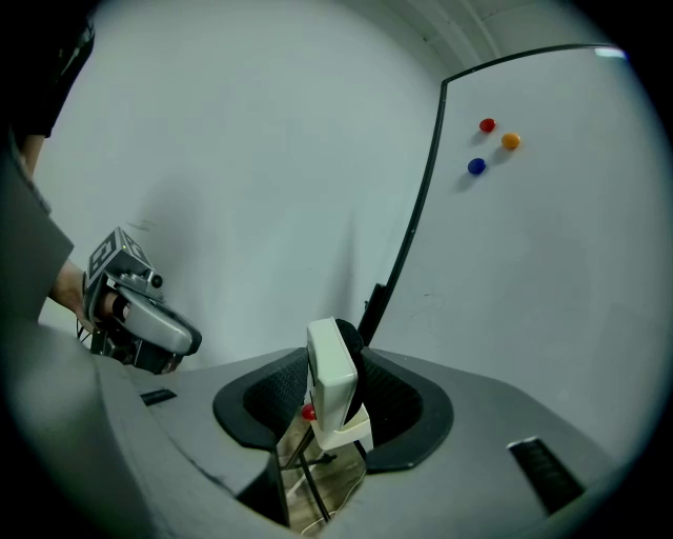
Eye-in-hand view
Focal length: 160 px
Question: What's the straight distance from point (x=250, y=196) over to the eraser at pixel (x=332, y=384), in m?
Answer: 0.623 m

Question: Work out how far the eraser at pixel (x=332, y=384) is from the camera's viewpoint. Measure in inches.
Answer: 3.4 in

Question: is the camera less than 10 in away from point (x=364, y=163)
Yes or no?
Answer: no

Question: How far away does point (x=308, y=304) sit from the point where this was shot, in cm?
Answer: 75.2 cm

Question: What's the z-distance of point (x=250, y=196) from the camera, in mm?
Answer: 510 mm

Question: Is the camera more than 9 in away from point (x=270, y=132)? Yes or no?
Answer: yes

